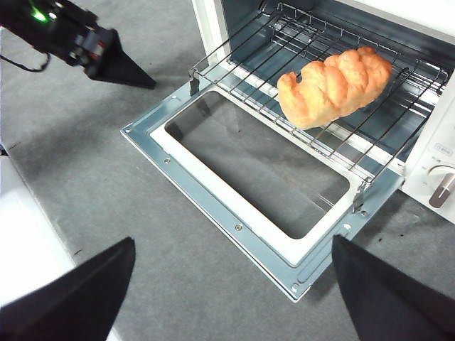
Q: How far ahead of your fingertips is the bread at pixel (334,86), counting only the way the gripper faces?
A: Roughly 7.7 inches ahead of the tips.
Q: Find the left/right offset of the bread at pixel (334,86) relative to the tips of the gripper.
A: I'd say 3.6 inches to the right.
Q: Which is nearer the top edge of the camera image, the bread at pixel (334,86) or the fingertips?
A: The bread at pixel (334,86) is closer to the top edge than the fingertips.
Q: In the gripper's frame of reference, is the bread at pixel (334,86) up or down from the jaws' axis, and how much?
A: The gripper should go 1.5 inches up.
